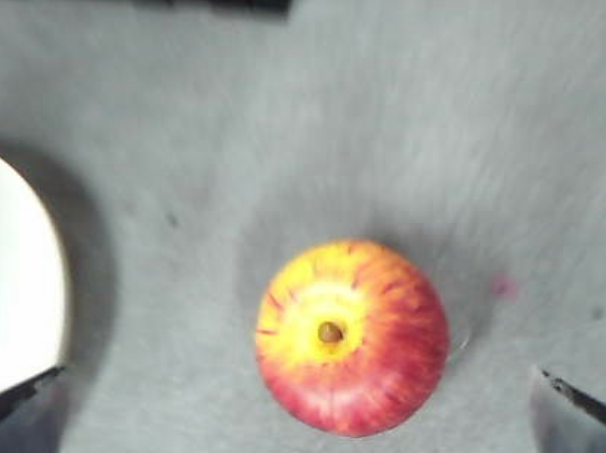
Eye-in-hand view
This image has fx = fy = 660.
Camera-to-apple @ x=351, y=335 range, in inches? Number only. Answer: 9.0
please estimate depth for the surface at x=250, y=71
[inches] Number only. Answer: 13.4
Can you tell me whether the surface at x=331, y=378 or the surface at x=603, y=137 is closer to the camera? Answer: surface at x=331, y=378
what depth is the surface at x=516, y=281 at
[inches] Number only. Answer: 10.9
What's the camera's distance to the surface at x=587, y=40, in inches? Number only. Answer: 11.8
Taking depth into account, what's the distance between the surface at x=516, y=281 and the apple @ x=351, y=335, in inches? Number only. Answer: 3.5
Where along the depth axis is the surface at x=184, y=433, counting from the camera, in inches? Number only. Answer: 11.6
